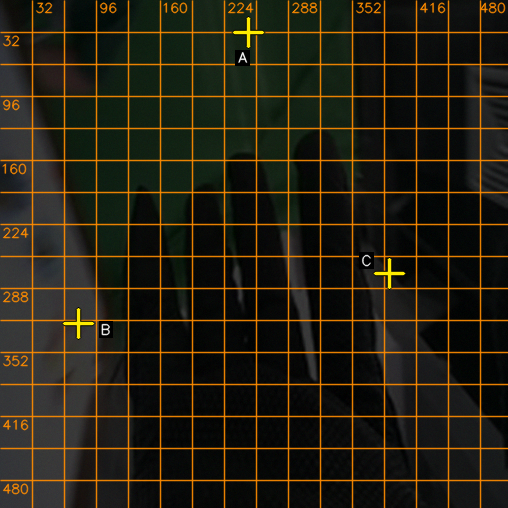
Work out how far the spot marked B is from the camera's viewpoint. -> About 0.35 m
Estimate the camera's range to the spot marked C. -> About 2.93 m
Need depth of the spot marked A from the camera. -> About 1.26 m
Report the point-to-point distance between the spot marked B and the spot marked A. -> About 1.08 m
